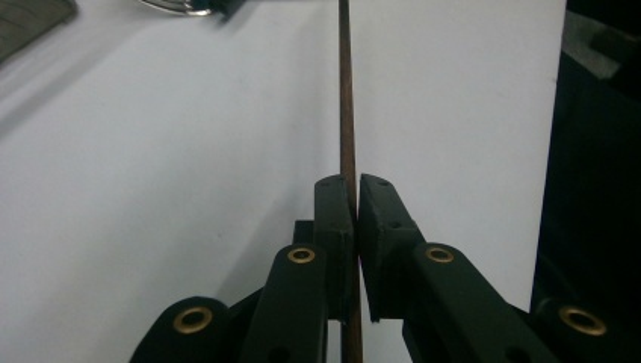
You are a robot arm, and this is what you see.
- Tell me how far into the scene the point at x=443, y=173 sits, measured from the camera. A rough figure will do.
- Roughly 16 centimeters
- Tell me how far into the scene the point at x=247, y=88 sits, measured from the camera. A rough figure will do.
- Roughly 17 centimeters
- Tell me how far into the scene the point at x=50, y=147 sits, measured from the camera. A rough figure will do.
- Roughly 14 centimeters
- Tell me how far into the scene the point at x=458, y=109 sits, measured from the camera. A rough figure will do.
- Roughly 19 centimeters
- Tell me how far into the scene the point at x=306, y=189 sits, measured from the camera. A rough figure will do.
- Roughly 15 centimeters
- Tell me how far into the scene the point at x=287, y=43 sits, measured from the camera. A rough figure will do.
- Roughly 19 centimeters
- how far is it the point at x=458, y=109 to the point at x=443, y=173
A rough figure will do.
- Roughly 5 centimeters
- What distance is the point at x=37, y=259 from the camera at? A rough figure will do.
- Roughly 12 centimeters
